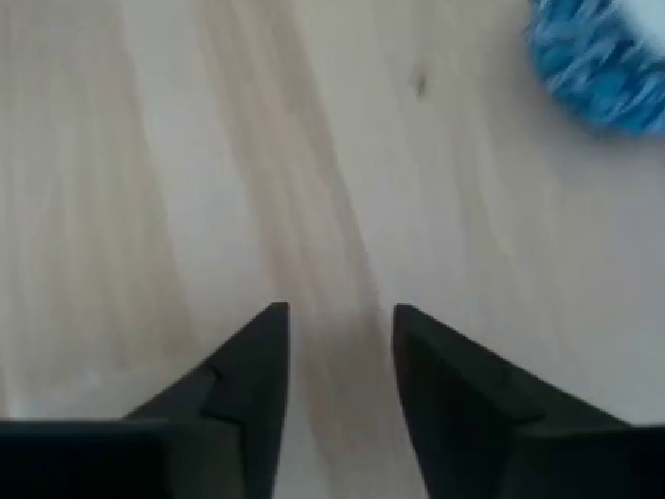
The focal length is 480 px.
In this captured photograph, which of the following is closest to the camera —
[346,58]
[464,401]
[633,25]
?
[464,401]

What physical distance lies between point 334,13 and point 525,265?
0.089 meters

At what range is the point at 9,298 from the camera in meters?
0.111

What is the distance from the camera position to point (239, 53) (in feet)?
0.423

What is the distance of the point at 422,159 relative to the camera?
0.134 m

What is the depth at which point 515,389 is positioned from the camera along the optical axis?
0.228 ft

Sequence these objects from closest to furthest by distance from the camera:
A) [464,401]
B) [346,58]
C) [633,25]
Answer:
[464,401], [633,25], [346,58]

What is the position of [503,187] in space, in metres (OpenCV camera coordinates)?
(0.048, -0.017, 0.137)

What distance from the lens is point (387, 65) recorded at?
0.446 feet

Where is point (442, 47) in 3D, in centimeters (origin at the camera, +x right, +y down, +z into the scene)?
(3.1, -5.8, 14.0)

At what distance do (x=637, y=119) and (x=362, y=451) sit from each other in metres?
0.107

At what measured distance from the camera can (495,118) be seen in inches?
5.50

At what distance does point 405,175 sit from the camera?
132 millimetres

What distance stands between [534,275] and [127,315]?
10.8 centimetres

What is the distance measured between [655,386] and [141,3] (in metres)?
0.175

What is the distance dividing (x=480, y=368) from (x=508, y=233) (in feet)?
0.225

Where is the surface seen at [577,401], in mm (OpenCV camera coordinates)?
(33, 21, 68)

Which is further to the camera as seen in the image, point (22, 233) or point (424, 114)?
point (424, 114)

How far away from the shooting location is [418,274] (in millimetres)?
129

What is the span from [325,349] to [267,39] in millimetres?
86

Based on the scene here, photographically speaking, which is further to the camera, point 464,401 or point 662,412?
point 662,412

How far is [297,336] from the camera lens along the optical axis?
0.121 meters

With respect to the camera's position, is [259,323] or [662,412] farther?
[662,412]
